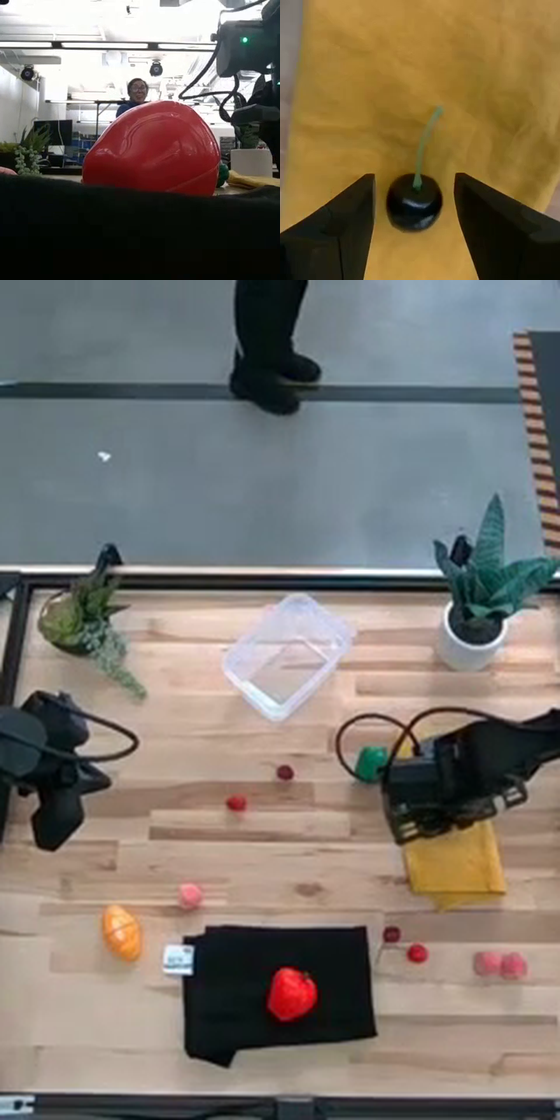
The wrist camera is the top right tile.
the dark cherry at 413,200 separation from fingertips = 0.007 m
